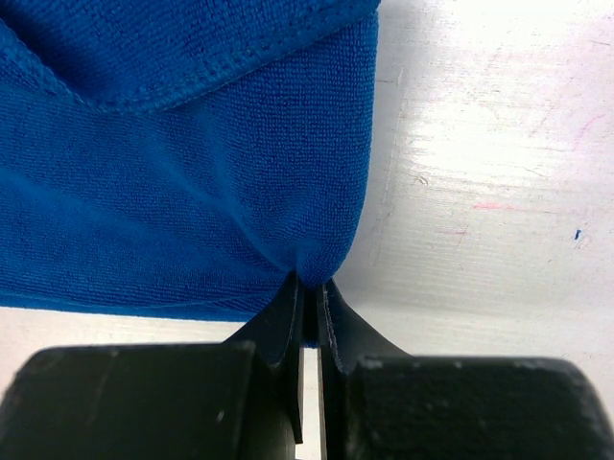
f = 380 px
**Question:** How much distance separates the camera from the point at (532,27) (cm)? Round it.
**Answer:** 11 centimeters

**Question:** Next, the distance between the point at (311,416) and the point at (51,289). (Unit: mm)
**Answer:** 138 millimeters

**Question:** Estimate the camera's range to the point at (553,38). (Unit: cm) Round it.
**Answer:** 11 centimeters

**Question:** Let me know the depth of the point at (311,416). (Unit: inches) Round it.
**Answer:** 8 inches

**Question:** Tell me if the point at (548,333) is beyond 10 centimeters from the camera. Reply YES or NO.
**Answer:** YES

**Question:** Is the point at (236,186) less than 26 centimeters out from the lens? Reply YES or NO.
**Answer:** YES

